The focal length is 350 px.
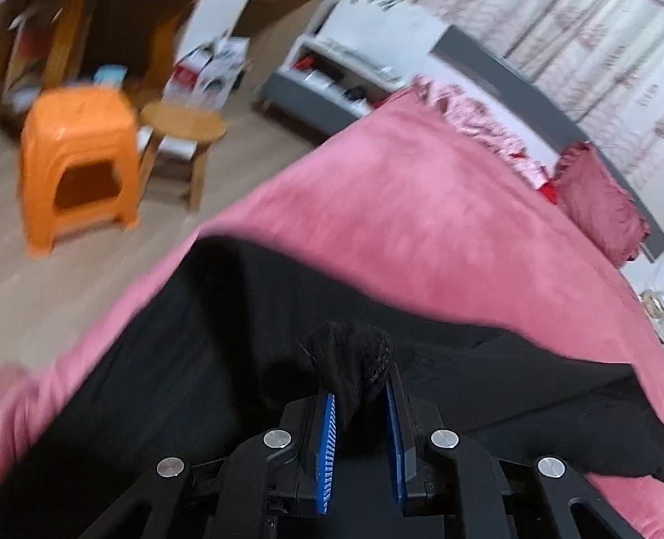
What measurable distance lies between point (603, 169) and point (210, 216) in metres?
1.911

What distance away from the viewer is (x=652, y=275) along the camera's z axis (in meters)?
1.637

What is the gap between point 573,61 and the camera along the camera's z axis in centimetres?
128.2

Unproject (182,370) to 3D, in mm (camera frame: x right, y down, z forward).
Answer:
(-78, 51, 164)

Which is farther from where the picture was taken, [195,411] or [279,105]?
[279,105]

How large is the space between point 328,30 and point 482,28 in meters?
0.832

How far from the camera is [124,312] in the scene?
193 mm

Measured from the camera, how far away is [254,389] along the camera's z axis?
16.4 centimetres

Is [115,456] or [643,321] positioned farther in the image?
[643,321]

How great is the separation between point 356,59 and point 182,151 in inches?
39.32

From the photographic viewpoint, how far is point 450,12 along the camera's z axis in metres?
1.401

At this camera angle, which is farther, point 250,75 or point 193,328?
point 250,75

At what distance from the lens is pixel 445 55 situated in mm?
1501

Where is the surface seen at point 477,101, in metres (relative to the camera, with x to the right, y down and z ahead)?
(0.676, -0.814, 1.430)

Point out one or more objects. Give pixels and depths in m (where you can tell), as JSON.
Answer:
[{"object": "orange plastic stool", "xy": [78, 159], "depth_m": 0.568}, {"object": "round wooden stool", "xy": [183, 131], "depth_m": 0.806}, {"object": "wooden desk", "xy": [95, 7]}, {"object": "black cloth", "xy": [180, 363], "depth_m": 0.167}, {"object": "pants", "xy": [352, 363], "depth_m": 0.114}]

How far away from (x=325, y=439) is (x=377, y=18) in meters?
1.984

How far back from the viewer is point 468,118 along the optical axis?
131.6 cm

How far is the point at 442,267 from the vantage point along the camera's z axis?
0.376 metres
